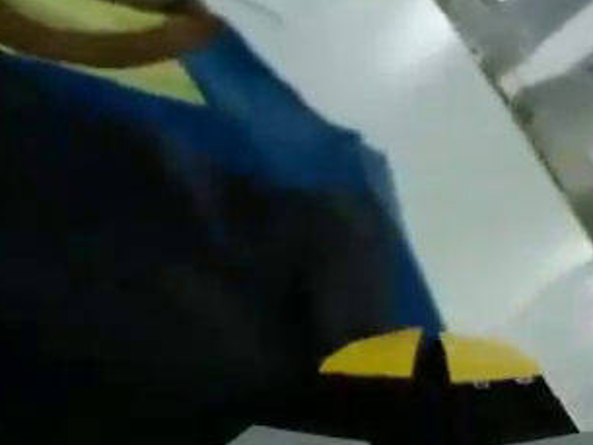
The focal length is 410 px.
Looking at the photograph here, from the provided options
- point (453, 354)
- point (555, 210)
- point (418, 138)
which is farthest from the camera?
point (555, 210)

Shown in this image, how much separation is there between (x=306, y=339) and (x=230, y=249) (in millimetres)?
34

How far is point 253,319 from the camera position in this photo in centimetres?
11.4

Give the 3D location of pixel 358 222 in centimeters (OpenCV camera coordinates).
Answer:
(2.5, 0.0, 16.8)

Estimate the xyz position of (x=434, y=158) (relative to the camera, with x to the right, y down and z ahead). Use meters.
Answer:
(0.093, -0.043, 0.268)

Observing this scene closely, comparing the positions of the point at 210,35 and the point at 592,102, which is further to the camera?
the point at 592,102

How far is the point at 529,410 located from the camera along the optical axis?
0.069m

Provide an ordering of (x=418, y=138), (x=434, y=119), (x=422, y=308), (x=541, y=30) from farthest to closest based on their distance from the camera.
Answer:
(x=541, y=30)
(x=434, y=119)
(x=418, y=138)
(x=422, y=308)

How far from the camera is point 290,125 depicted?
17.9cm

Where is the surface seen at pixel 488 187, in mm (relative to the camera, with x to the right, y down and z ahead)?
(153, -26, 306)

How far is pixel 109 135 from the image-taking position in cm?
11.7

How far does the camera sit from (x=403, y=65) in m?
0.345

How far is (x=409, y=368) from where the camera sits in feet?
0.303

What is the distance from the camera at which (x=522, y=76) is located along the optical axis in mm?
3477

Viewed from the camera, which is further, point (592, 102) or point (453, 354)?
point (592, 102)

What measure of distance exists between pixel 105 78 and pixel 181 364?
93mm

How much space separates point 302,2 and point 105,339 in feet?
0.890

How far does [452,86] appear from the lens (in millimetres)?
414

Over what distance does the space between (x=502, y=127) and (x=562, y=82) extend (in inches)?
180.69

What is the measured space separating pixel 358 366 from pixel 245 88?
12.3cm

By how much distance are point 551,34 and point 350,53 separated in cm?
394.6

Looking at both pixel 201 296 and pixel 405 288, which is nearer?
pixel 201 296

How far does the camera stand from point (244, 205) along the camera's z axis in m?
0.137
